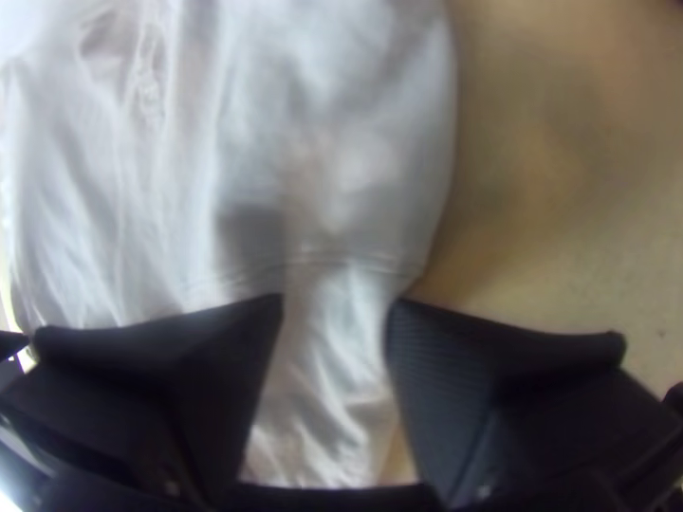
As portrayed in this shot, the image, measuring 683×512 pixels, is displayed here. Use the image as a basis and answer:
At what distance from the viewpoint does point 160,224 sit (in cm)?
14.4

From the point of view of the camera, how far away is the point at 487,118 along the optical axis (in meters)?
0.092

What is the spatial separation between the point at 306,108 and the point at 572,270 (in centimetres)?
11.0

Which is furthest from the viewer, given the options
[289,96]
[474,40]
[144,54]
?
[144,54]

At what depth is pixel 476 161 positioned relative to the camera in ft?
0.315

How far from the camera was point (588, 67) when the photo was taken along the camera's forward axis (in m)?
0.074

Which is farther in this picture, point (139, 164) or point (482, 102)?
point (139, 164)

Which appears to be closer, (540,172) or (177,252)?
(540,172)

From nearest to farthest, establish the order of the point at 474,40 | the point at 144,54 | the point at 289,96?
the point at 474,40 < the point at 289,96 < the point at 144,54

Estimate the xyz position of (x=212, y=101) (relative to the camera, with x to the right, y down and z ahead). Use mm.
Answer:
(-55, -65, 120)

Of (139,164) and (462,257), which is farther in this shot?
(139,164)

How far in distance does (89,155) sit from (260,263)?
0.150 m

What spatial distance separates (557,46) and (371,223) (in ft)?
0.307

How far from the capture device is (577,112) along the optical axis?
0.262 ft

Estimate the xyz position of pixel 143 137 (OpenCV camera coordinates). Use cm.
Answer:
(-10.4, -6.0, 13.9)

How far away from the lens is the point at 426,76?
9.3 cm

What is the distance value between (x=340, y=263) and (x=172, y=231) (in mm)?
86

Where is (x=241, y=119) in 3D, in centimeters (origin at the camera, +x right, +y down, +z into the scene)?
(-3.9, -5.3, 11.6)

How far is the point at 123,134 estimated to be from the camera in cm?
14.4

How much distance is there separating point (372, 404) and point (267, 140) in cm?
10.9

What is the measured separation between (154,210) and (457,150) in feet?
0.463

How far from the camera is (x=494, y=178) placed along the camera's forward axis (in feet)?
0.312

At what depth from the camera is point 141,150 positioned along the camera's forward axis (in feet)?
0.463
